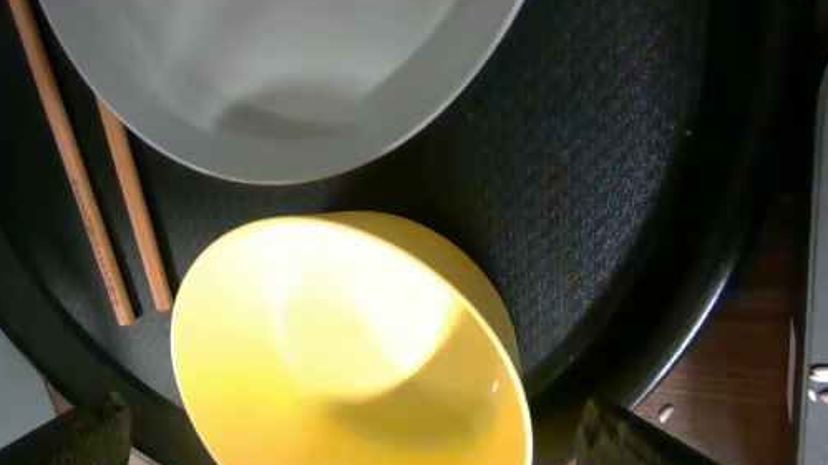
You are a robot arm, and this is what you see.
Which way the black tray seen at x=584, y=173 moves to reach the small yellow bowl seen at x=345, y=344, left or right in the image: left.
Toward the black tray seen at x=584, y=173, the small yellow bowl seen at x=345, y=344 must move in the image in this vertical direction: up.
